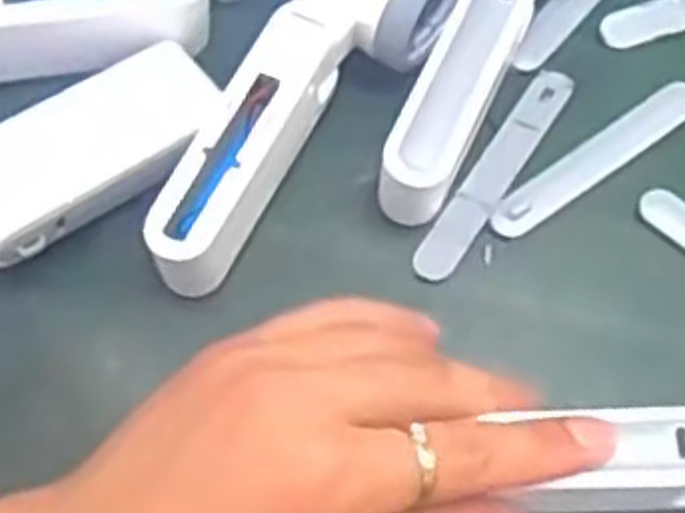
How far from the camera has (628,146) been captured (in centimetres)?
42.3

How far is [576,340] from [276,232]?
11.2 centimetres

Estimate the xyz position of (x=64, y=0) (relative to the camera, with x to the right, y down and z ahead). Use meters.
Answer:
(-0.099, -0.091, 0.404)

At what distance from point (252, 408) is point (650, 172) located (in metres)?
0.189

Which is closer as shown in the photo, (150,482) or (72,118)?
(150,482)

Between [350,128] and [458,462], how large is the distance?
151 mm

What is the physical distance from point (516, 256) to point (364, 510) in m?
0.142

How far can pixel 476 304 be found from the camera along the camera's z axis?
15.98 inches

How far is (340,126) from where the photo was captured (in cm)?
41.7

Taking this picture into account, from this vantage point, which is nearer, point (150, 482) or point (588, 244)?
point (150, 482)

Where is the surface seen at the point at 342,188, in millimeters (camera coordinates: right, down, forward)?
(0, -24, 414)

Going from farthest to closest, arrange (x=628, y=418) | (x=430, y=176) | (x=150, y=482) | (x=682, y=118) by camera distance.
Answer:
(x=682, y=118), (x=430, y=176), (x=628, y=418), (x=150, y=482)

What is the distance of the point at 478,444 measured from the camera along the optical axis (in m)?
0.313

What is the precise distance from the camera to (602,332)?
409 mm

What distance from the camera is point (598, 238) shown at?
0.412 metres

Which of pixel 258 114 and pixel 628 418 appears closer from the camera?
pixel 628 418

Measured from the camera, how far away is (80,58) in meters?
0.424

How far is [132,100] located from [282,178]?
0.198ft

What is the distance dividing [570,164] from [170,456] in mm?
193

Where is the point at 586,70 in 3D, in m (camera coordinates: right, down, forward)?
(0.091, -0.069, 0.435)

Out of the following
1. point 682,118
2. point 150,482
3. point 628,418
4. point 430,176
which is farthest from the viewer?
point 682,118

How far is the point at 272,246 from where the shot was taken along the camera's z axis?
1.337 ft

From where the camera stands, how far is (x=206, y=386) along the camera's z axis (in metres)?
0.315
